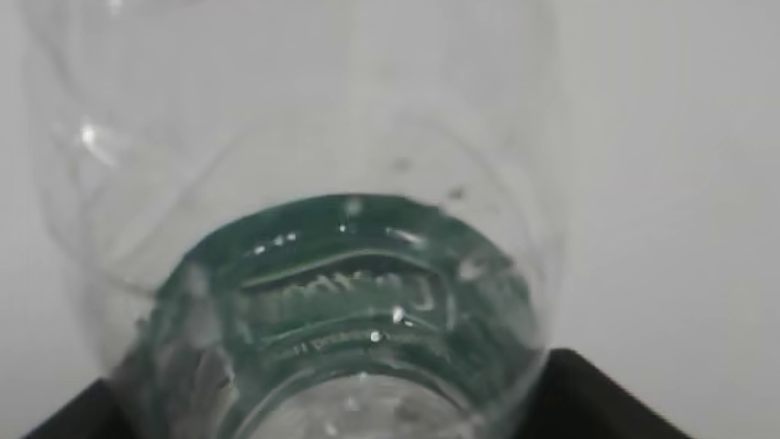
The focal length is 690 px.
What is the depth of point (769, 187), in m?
0.242
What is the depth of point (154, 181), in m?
0.270
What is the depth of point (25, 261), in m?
0.233
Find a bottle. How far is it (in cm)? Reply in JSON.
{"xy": [300, 145], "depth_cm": 28.7}
